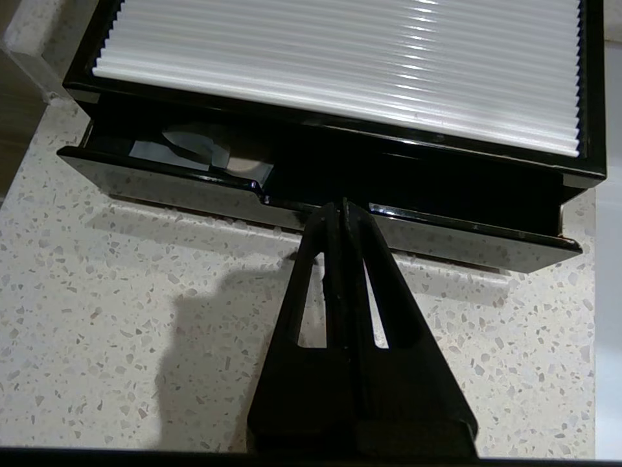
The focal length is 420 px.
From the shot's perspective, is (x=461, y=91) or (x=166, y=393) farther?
(x=166, y=393)

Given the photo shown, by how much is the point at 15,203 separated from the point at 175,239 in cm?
9.1

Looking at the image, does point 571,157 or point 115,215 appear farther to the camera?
point 115,215

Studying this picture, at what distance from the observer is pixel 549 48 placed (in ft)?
0.577

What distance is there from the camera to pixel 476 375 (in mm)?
199

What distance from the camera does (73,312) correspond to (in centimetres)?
20.6

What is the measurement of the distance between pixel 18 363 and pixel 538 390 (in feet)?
0.811

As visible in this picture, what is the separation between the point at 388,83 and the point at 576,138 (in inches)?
2.97

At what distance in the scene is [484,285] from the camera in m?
0.213

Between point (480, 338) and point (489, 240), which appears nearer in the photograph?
point (489, 240)

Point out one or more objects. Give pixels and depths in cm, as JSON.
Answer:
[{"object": "white panel", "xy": [343, 65], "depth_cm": 17.1}]

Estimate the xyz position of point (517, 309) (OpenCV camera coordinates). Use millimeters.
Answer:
(103, 38, 210)

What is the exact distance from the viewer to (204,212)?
0.223 metres

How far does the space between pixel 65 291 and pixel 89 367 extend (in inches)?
1.59

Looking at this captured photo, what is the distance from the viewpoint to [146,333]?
203mm

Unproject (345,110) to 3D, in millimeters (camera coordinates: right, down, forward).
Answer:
(13, -48, 164)

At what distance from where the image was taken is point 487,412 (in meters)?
0.194

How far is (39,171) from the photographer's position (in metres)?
0.229
